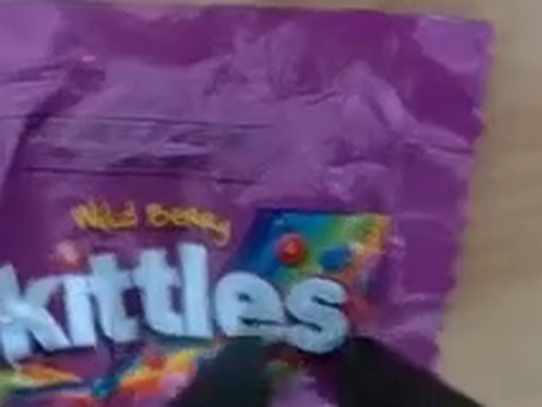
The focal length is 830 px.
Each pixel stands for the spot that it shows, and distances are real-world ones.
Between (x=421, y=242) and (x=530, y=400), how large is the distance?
0.128ft

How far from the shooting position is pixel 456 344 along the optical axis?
119 mm

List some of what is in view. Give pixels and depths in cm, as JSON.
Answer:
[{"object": "purple packet", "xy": [169, 250], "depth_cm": 9.6}]

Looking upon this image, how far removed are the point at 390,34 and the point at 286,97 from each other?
1.3 cm

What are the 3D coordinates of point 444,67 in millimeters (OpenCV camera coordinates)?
(19, -15, 92)

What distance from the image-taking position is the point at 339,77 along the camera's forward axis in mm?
92

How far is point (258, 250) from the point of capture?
3.77 inches

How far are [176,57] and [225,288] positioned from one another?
1.07 inches

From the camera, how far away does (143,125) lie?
0.093 metres

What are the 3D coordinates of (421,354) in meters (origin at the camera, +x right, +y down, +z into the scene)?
(0.018, 0.018, 0.101)

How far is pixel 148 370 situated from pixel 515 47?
0.061 meters

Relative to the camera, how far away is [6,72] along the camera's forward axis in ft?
0.304

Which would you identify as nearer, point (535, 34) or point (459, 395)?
point (459, 395)

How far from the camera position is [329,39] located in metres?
0.091

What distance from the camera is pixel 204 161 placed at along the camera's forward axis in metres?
0.094

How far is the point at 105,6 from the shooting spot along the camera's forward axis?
92 millimetres
